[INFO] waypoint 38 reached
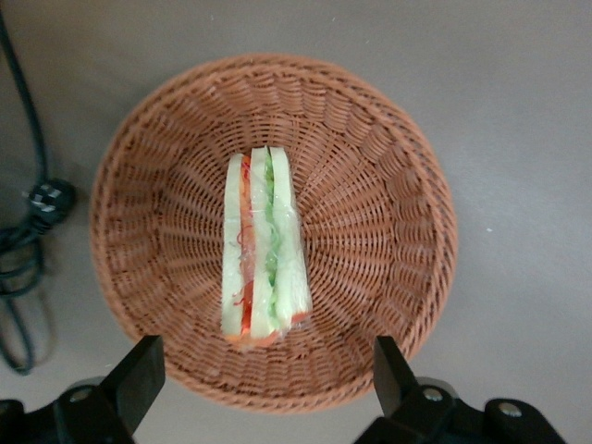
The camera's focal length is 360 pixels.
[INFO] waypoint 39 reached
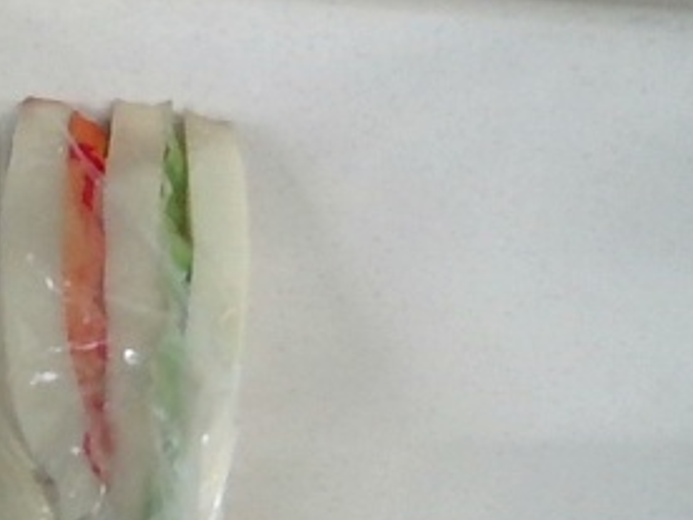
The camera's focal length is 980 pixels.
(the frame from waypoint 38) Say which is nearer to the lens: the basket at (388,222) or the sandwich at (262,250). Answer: The sandwich
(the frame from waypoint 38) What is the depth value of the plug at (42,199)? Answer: 321 millimeters
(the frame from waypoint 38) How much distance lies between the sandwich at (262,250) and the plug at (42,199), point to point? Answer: 226 millimeters
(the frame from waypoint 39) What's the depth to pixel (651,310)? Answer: 246 millimeters
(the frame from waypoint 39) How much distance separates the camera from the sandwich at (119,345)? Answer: 157 millimeters
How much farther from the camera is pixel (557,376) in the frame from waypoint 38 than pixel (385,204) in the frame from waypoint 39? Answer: 108 millimeters
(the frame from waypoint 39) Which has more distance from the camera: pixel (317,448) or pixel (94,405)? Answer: Pixel (317,448)
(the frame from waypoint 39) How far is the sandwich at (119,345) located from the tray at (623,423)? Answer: 142 millimeters
